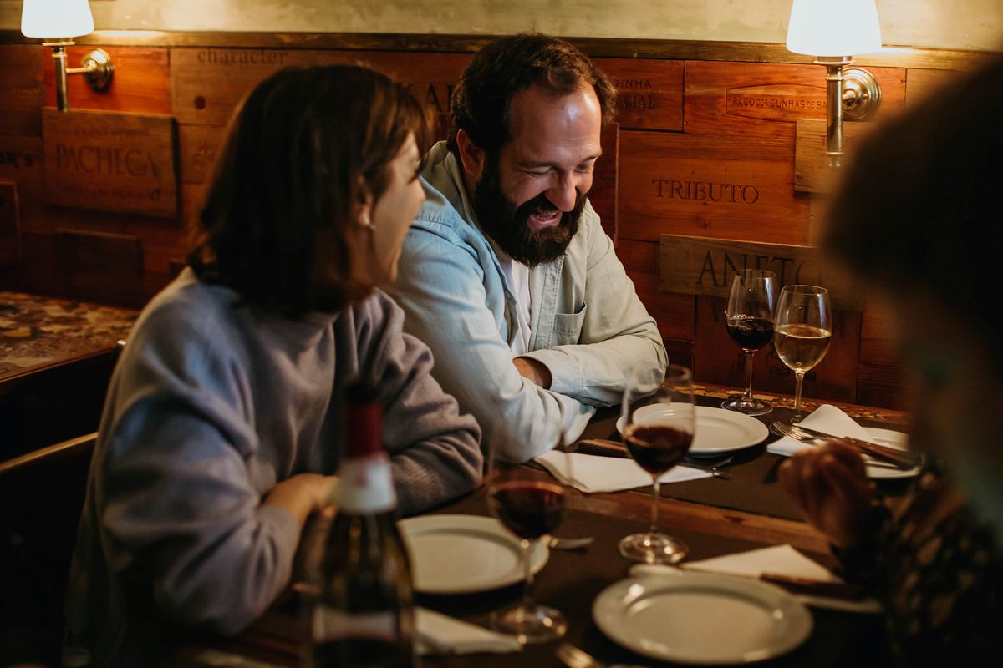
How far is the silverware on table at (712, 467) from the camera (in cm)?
175.5
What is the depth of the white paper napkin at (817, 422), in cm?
192.0
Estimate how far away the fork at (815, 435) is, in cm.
176.7
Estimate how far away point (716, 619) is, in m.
1.20
